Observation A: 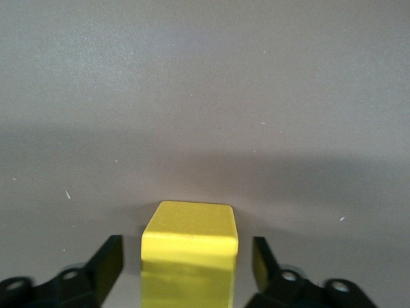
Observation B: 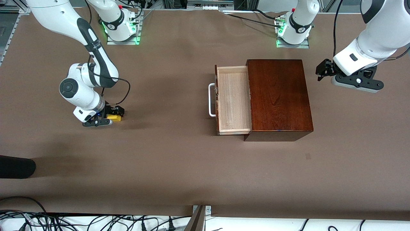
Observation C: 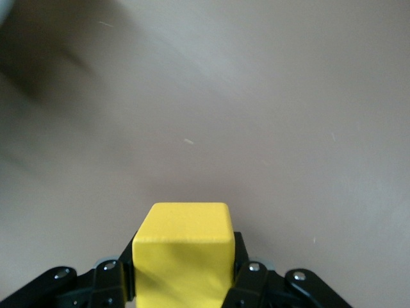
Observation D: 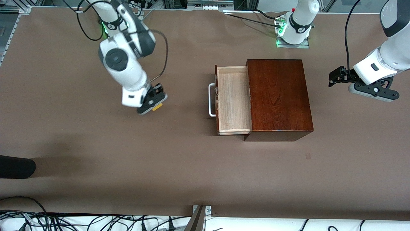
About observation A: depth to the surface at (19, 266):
183 millimeters
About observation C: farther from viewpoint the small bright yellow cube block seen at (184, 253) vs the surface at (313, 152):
the surface at (313, 152)
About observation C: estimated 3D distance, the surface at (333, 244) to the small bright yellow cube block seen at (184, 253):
308 millimeters
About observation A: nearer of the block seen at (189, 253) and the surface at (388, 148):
the block seen at (189, 253)
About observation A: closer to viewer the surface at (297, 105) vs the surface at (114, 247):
the surface at (114, 247)
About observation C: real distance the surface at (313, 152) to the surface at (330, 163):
28 millimeters
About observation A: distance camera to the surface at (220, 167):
167 millimeters
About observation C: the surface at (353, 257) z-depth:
348 millimeters
